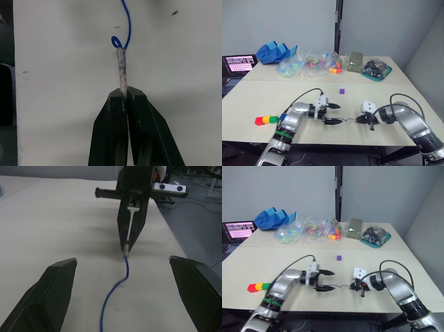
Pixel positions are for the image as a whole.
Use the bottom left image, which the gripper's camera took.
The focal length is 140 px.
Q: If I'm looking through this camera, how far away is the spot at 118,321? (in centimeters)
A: The distance from the camera to the spot at 118,321 is 13 cm.
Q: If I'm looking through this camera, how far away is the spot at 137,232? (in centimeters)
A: The distance from the camera to the spot at 137,232 is 16 cm.
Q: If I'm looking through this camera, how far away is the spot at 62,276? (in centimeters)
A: The distance from the camera to the spot at 62,276 is 7 cm.
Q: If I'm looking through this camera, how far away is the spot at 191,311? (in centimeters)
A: The distance from the camera to the spot at 191,311 is 7 cm.
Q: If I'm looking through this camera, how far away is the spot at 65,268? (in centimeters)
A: The distance from the camera to the spot at 65,268 is 8 cm.
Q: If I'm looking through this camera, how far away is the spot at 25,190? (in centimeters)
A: The distance from the camera to the spot at 25,190 is 42 cm.
